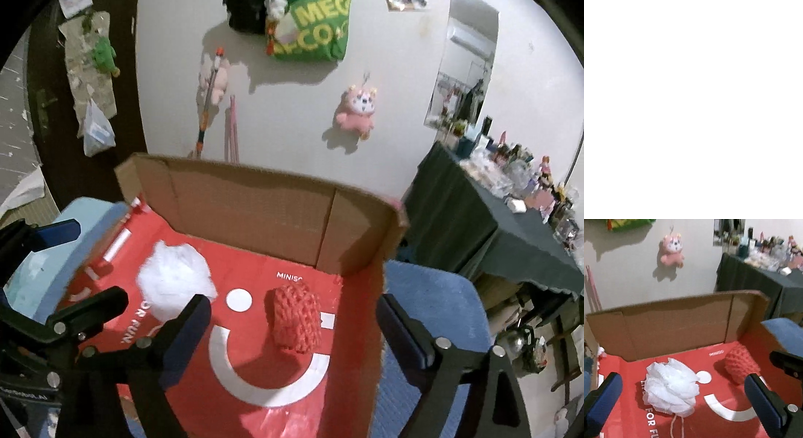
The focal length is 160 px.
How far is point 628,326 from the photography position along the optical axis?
0.865 ft

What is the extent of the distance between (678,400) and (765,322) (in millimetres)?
382

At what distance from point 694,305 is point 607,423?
0.254 metres

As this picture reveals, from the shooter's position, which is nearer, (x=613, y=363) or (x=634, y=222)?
(x=613, y=363)

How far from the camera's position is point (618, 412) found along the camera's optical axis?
21.0 centimetres

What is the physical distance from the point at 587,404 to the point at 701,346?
1.009ft

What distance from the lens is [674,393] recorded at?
0.711ft

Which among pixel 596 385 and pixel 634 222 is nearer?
pixel 596 385

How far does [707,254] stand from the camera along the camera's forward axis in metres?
1.142

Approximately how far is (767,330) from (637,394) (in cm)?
29.5

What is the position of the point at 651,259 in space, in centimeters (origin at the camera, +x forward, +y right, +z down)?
(102.6, -29.7, -50.9)

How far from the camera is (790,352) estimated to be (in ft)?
1.204

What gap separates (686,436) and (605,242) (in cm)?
114.1

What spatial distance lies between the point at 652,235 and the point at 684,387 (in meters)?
1.045

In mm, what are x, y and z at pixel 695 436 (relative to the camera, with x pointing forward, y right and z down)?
(207, 6, 173)

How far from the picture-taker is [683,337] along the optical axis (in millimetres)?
325

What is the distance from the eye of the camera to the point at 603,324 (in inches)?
9.48

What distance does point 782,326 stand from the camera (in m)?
0.454

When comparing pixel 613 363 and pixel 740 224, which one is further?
pixel 740 224

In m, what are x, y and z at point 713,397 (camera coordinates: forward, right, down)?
(0.265, 0.039, 0.127)

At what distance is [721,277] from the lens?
4.135ft

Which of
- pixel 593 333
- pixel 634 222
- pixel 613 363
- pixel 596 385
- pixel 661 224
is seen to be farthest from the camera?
pixel 661 224

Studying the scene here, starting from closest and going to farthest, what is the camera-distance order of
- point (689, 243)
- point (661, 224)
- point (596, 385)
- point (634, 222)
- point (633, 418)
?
point (596, 385) < point (633, 418) < point (634, 222) < point (661, 224) < point (689, 243)
